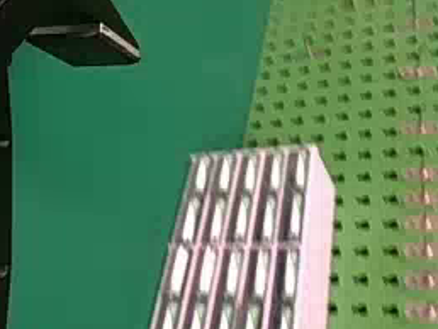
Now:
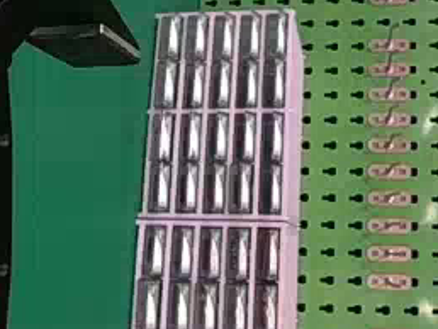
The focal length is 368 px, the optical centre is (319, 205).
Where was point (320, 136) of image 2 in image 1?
[349, 270]
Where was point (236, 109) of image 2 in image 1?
[252, 245]
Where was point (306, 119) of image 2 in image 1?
[336, 252]
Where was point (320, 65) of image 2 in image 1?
[351, 195]
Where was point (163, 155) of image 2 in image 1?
[174, 291]
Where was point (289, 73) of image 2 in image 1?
[309, 209]
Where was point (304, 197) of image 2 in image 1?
out of view
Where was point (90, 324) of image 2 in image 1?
out of view
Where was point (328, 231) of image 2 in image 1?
out of view
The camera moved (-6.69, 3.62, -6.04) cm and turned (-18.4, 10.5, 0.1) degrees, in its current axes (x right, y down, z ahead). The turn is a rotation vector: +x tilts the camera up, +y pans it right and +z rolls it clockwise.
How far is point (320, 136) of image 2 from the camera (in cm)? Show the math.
Same point in image 1: (349, 270)
Lens distortion: small
Without the rotation = (349, 270) rotated by (18.4, -10.5, -0.1) degrees = (281, 150)
Disparity in x = 281 - 320 = -39 px
Pixels from centre = 281 - 319 = -38 px
Depth = (focal length * move right - pixels from centre * move ahead) / disparity = (368 * (-6.69) - (-38) * (-6.04)) / (-39) = (-2461.92 - 229.52) / (-39) = -2691.44 / (-39) = 69.0 cm
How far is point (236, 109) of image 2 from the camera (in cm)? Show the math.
Same point in image 1: (252, 245)
Lens distortion: small
Without the rotation = (252, 245) rotated by (18.4, -10.5, -0.1) degrees = (177, 124)
Disparity in x = 177 - 236 = -59 px
Pixels from centre = 177 - 319 = -142 px
Depth = (focal length * move right - pixels from centre * move ahead) / disparity = (368 * (-6.69) - (-142) * (-6.04)) / (-59) = (-2461.92 - 857.68) / (-59) = -3319.6 / (-59) = 56.3 cm
